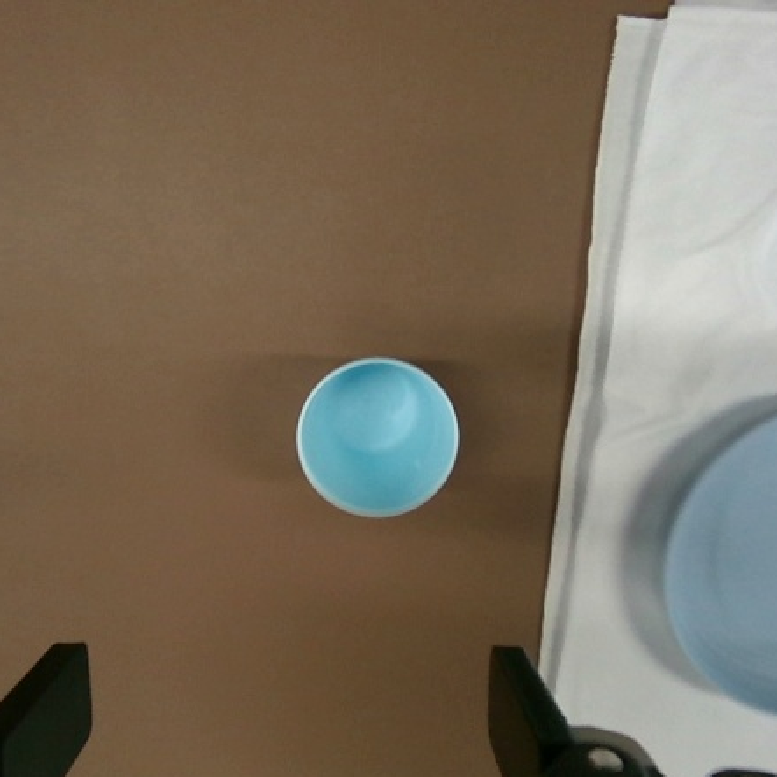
the plate located at (776, 553) depth ... 0.403 m
the plate located at (776, 553) horizontal offset from tool tip ... 0.276 m to the right
